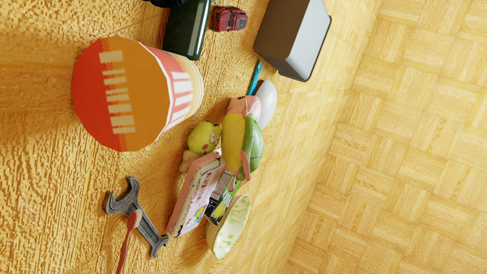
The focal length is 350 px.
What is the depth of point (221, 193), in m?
0.801
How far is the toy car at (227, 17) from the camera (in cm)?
61.9
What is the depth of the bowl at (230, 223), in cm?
96.3
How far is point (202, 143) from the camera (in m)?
0.659
